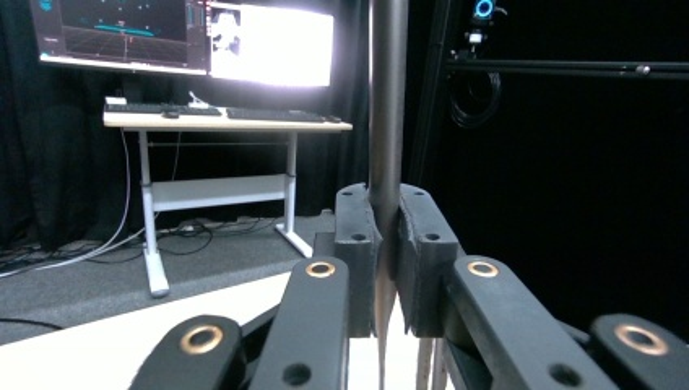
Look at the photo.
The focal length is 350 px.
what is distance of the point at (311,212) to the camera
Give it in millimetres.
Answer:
2476 millimetres
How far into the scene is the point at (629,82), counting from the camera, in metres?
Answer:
0.987 metres
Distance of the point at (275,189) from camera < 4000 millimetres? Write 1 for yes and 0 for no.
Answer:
1
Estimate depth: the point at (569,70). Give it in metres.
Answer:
1.089 metres
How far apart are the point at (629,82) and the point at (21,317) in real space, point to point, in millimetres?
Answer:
2142 millimetres
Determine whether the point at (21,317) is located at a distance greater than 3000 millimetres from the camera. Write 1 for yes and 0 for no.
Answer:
0
